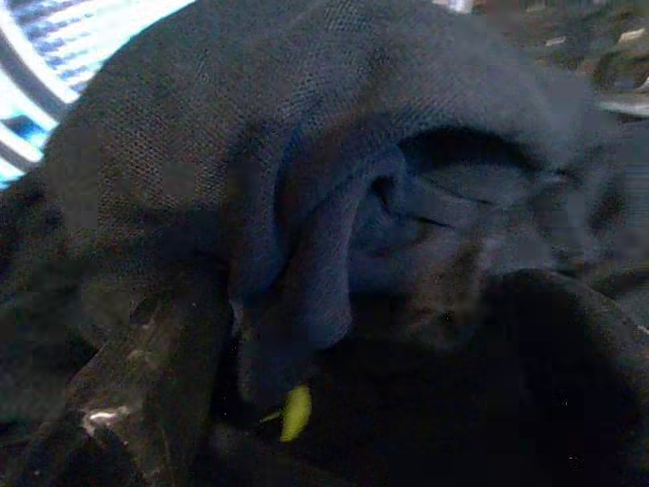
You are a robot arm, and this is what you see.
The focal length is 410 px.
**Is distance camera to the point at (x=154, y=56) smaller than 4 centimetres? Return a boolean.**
false

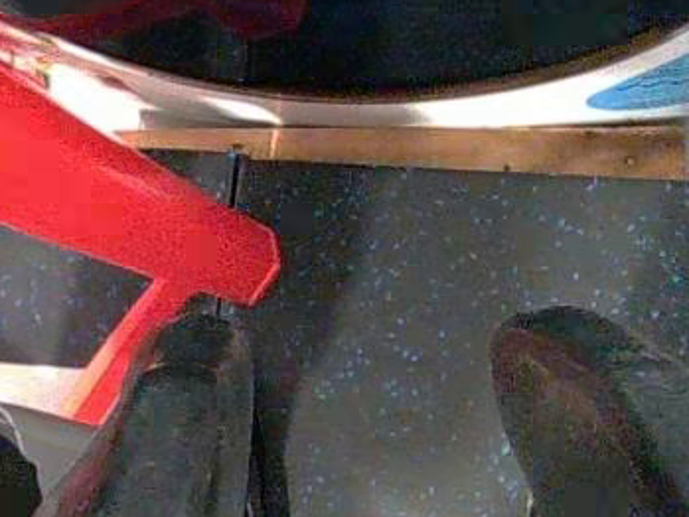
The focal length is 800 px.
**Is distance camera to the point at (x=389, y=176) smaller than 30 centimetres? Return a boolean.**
false

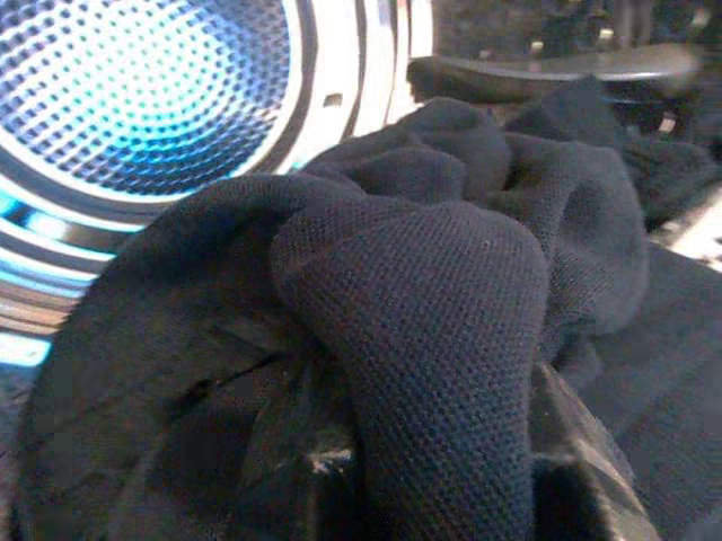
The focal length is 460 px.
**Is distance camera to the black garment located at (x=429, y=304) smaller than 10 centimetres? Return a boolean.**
true

